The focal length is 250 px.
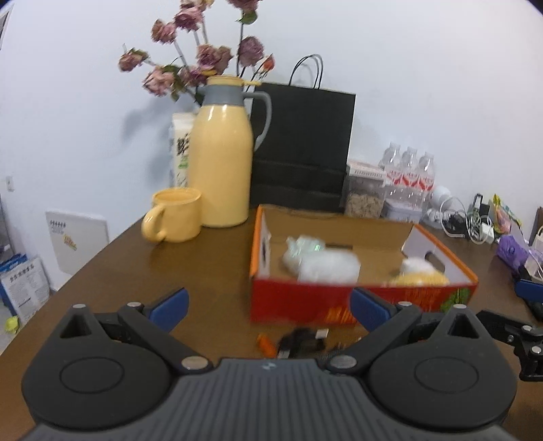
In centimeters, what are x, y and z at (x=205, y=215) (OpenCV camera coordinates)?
(-13.2, -2.3, 50.8)

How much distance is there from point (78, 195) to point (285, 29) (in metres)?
0.956

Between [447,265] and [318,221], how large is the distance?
252mm

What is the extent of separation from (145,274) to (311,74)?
0.645 metres

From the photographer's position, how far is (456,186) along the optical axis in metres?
0.696

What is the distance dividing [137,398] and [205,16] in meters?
0.856

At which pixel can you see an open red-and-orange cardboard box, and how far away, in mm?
(340, 301), 265 mm

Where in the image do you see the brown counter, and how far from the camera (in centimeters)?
[136,271], 35.0 centimeters

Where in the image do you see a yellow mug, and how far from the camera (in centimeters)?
(174, 219), 42.9 centimeters

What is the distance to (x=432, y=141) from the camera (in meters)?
0.652

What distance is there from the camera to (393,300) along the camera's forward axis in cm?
26.8

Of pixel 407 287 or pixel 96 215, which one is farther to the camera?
pixel 96 215

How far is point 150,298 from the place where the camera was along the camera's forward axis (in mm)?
302

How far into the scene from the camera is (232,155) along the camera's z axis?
1.571 feet

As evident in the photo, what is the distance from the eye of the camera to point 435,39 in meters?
0.511

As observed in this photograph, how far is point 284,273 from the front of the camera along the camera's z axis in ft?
1.284

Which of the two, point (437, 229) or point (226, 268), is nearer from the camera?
point (226, 268)

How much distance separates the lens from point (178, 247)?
43.2cm

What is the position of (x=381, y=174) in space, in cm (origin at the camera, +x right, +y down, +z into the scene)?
(26.7, -12.4, 55.8)

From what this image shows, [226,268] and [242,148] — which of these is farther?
[242,148]
